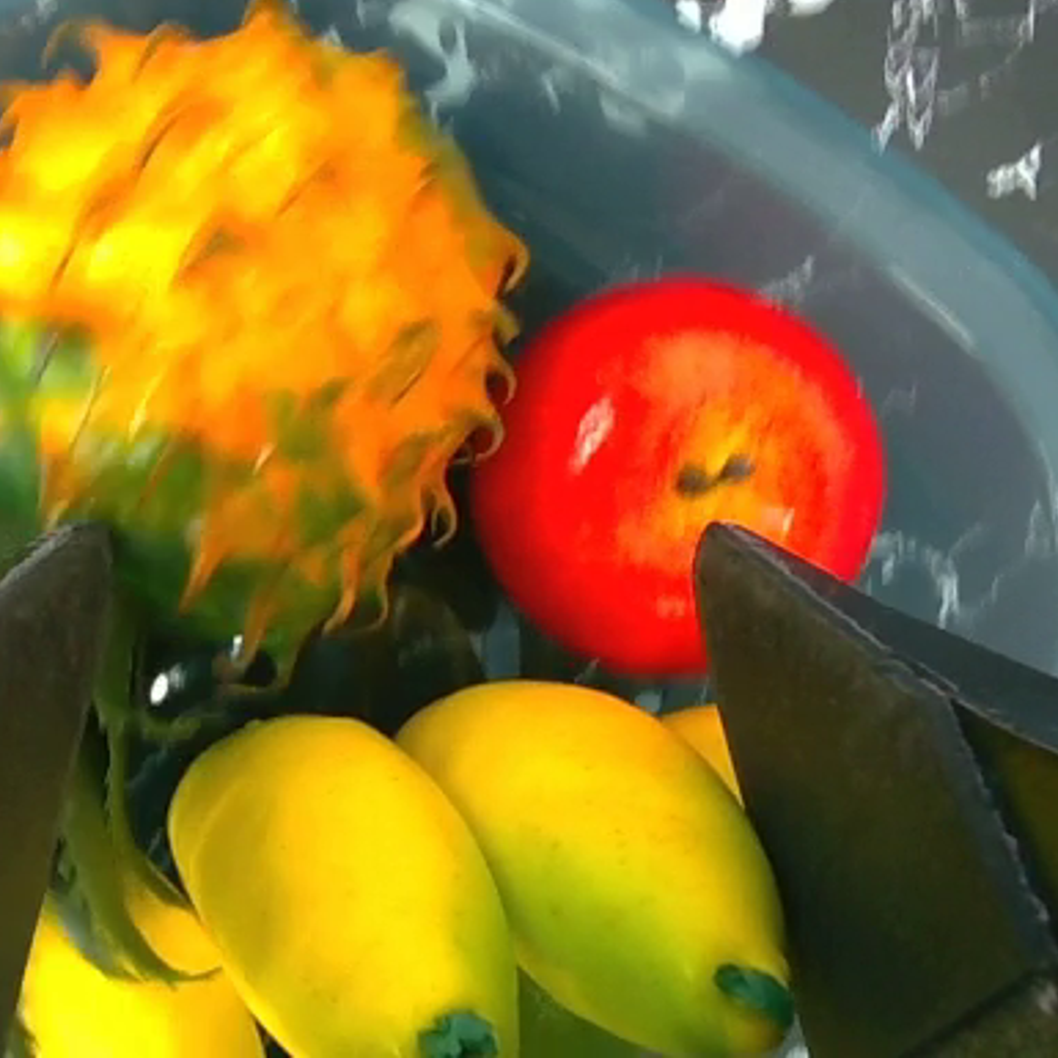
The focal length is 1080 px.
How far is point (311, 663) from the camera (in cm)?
16.8
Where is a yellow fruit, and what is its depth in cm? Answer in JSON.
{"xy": [339, 886], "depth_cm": 11.4}
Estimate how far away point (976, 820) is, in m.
0.076
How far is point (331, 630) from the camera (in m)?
0.169
